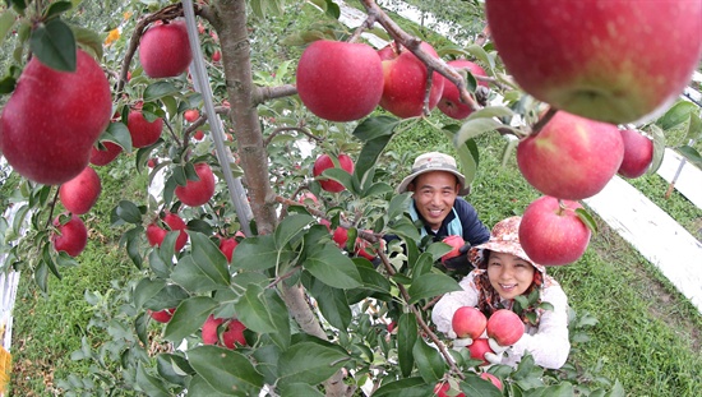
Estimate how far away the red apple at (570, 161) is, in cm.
51.0
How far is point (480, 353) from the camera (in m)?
1.44
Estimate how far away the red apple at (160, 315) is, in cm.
110.8
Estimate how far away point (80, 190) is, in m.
0.95
